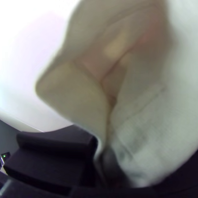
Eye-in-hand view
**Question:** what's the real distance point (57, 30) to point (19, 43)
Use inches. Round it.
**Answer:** That's roughly 8 in.

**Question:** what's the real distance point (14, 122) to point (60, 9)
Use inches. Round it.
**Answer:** That's roughly 57 in.

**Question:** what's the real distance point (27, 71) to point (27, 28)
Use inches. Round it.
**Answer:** That's roughly 9 in.

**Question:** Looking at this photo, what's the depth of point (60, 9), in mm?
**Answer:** Roughly 303 mm.

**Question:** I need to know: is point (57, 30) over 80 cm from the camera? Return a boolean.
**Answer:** false

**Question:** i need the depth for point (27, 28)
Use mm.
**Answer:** 356 mm or so.

